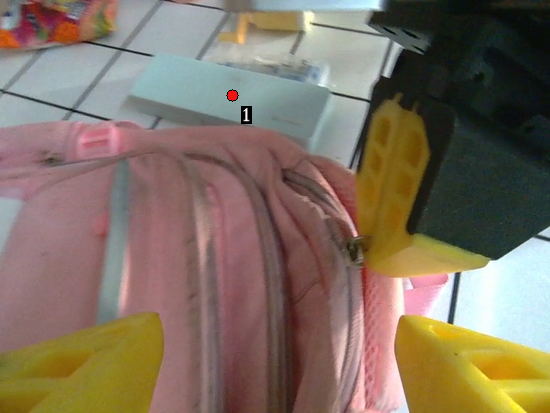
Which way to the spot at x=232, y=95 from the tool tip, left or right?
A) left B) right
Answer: A)
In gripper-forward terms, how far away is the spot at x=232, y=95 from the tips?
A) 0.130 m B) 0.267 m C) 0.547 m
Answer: B)
